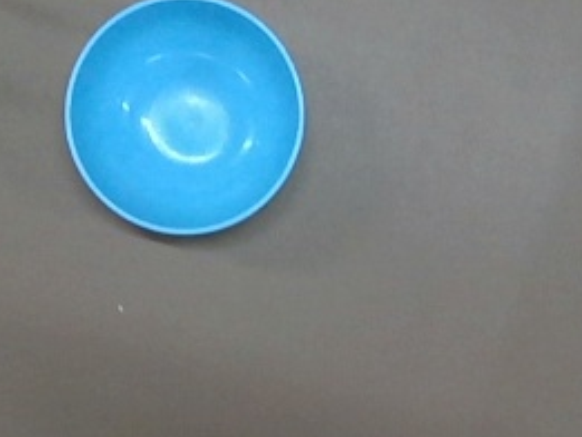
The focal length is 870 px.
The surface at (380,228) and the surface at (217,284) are 108mm apart.
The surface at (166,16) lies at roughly 496mm from the camera.
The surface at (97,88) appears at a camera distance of 499mm.
